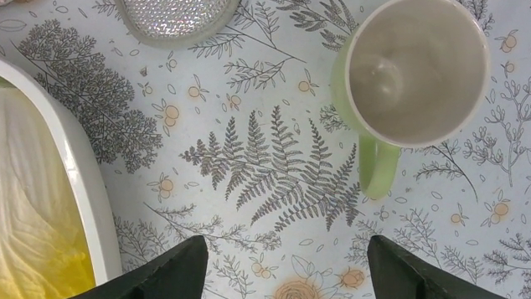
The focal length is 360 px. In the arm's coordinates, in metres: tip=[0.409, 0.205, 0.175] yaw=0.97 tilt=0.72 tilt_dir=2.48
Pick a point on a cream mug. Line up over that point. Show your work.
Cream mug: at (409, 77)
Going straight down, the gripper lands at: (279, 191)
Error right in the image ≈ 0.105 m
Error up in the image ≈ 0.093 m
Image right, in the arm's axes = (cos(yaw), sin(yaw)) = (cos(0.97), sin(0.97)) = (0.565, 0.825)
Image up, in the arm's axes = (-sin(yaw), cos(yaw)) = (-0.825, 0.565)
Move = error right × image right + error up × image up = 0.105 × (0.565, 0.825) + 0.093 × (-0.825, 0.565) = (-0.017, 0.139) m
New position = tip + move = (0.409, 0.205) + (-0.017, 0.139) = (0.392, 0.344) m
Distance to move = √((-0.017)² + 0.139²) = 0.140 m
Lined up to begin with (within 0.02 m)? 0.140 ≥ 0.02, so no
